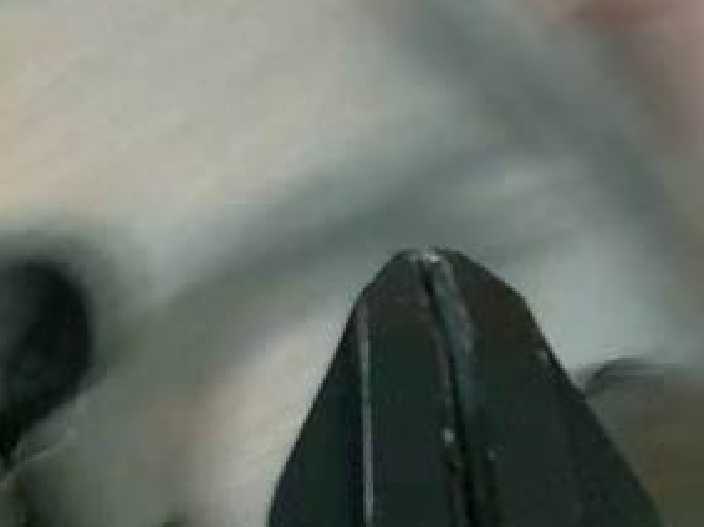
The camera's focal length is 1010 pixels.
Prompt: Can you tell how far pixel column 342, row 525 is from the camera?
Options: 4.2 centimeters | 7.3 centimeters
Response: 7.3 centimeters

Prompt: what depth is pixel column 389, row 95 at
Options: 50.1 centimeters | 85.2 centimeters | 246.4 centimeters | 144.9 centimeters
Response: 85.2 centimeters

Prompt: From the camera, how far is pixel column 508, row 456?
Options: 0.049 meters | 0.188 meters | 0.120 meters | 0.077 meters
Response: 0.077 meters

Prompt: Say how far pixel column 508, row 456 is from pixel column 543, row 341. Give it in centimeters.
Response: 1.7 centimeters

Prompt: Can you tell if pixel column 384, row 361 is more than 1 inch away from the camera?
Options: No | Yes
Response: Yes

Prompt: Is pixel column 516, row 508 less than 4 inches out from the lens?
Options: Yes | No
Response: Yes

